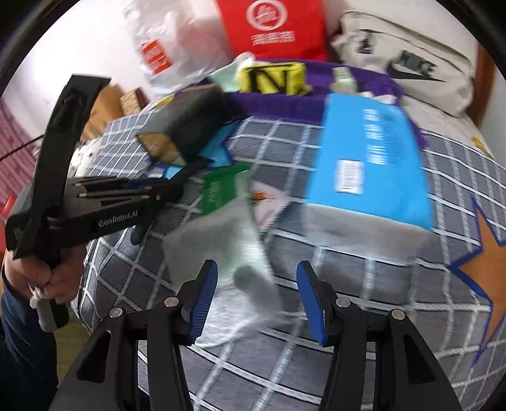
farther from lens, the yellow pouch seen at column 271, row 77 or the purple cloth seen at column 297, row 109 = yellow pouch
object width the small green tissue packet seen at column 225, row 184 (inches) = 2.1
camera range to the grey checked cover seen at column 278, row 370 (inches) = 4.1
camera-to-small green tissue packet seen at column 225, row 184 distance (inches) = 7.7
